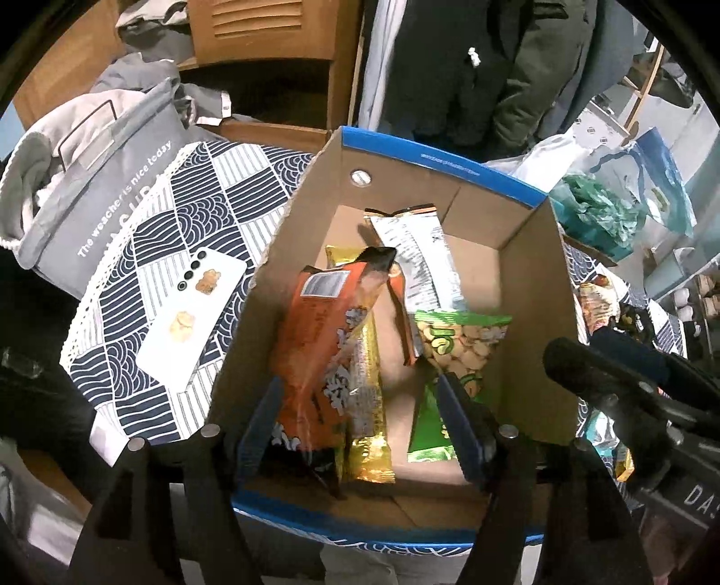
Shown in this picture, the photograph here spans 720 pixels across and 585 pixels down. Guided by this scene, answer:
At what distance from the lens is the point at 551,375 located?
88mm

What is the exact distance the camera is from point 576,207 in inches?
14.12

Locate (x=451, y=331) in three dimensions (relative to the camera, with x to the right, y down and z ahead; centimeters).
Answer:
(7.1, 2.2, 20.0)

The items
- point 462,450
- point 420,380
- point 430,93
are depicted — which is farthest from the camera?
point 430,93

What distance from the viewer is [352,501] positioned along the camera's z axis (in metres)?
0.155

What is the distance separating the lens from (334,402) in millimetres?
165

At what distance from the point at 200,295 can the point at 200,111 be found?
26.98 inches

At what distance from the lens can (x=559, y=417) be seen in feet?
0.483

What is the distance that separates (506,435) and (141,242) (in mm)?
393

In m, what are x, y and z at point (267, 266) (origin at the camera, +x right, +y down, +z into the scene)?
(-0.054, -0.022, 0.158)

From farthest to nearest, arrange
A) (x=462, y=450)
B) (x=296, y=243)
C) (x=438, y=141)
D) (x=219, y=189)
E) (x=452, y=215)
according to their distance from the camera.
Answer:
(x=438, y=141)
(x=219, y=189)
(x=452, y=215)
(x=296, y=243)
(x=462, y=450)

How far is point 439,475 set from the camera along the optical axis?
20.5cm

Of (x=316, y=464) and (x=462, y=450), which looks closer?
(x=462, y=450)

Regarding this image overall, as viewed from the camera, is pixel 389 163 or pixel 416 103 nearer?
pixel 389 163

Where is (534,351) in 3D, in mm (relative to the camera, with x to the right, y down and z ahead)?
(154, 43, 204)

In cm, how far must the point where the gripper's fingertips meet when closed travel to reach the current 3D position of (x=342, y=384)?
5.7

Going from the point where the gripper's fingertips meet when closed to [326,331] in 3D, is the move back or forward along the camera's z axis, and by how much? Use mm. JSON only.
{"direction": "forward", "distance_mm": 23}

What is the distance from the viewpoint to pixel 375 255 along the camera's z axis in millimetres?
176

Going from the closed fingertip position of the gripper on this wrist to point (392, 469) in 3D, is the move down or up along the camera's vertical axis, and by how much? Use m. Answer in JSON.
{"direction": "down", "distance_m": 0.098}

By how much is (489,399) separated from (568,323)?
111mm

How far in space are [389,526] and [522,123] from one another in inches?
22.40

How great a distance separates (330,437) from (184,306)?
21.0 centimetres

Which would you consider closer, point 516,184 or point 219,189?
point 516,184

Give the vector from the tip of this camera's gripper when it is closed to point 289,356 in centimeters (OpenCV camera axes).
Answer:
(-4.1, -0.3, 2.9)

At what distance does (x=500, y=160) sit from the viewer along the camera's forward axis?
0.418 meters

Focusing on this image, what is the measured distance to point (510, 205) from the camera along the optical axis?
0.244 m

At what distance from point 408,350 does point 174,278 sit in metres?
0.263
